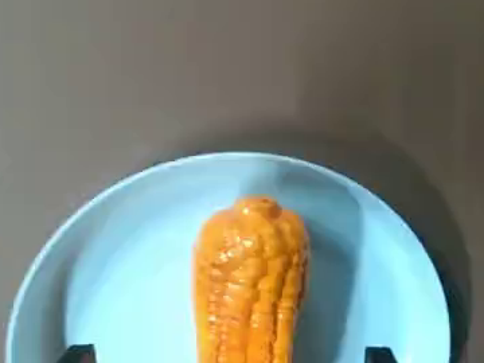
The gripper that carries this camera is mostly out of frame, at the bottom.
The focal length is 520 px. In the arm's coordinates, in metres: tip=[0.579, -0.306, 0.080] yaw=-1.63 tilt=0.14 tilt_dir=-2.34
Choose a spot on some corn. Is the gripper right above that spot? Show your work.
Corn: at (252, 305)
Going straight down, the gripper lands at: (229, 304)
Gap right in the image: about 0.008 m
Gap up in the image: about -0.001 m
Image right, in the arm's axes = (cos(yaw), sin(yaw)) = (cos(-1.63), sin(-1.63)) = (-0.059, -0.998)
Image up, in the arm's axes = (-sin(yaw), cos(yaw)) = (0.998, -0.059)
Move = gap right * image right + gap up * image up = 0.008 * (-0.059, -0.998) + (-0.001) * (0.998, -0.059) = (-0.001, -0.008) m
Goal = tip + move = (0.579, -0.306) + (-0.001, -0.008) = (0.578, -0.314) m
Length of the move = sqrt((-0.001)^2 + (-0.008)^2) = 0.008 m
Lined up (within 0.02 m)? 0.008 < 0.02, so yes
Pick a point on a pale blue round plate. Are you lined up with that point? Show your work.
Pale blue round plate: at (383, 280)
Going straight down, the gripper lands at: (229, 304)
Gap right in the image: about 0.069 m
Gap up in the image: about -0.008 m (measured in the arm's xy plane; from this camera angle, the point appears above the landing spot)
Image right, in the arm's axes = (cos(yaw), sin(yaw)) = (cos(-1.63), sin(-1.63)) = (-0.059, -0.998)
Image up, in the arm's axes = (-sin(yaw), cos(yaw)) = (0.998, -0.059)
Move = gap right * image right + gap up * image up = 0.069 * (-0.059, -0.998) + (-0.008) * (0.998, -0.059) = (-0.012, -0.068) m
Goal = tip + move = (0.579, -0.306) + (-0.012, -0.068) = (0.567, -0.374) m
Length of the move = sqrt((-0.012)^2 + (-0.068)^2) = 0.069 m
Lined up (within 0.02 m)? 0.069 >= 0.02, so no
